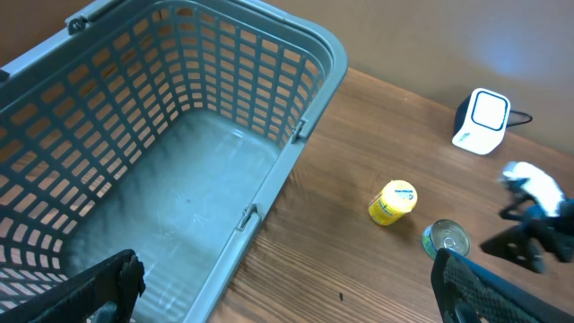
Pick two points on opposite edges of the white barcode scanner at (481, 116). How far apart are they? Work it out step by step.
Physical size ~ 14.2 cm
Edge pixels: (470, 151), (490, 91)
Size in the image = sqrt((490 - 470)**2 + (151 - 91)**2) = 63 px
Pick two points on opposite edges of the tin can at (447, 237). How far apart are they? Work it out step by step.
Physical size ~ 8.2 cm
Edge pixels: (421, 240), (468, 236)
Size in the image = sqrt((468 - 421)**2 + (240 - 236)**2) = 47 px
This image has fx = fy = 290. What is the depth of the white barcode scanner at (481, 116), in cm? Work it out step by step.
Depth = focal length * physical size / size in the image = 290 * 14.2 / 63 = 65.4 cm
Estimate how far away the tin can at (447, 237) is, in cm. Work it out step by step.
Depth = focal length * physical size / size in the image = 290 * 8.2 / 47 = 50.6 cm
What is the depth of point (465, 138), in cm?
65.5
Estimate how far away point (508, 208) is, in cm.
50.4
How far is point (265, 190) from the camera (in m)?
0.258
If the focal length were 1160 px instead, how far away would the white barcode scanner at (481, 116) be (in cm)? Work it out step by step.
Depth = focal length * physical size / size in the image = 1160 * 14.2 / 63 = 261.5 cm
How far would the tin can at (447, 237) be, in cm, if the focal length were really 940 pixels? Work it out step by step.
Depth = focal length * physical size / size in the image = 940 * 8.2 / 47 = 164.0 cm
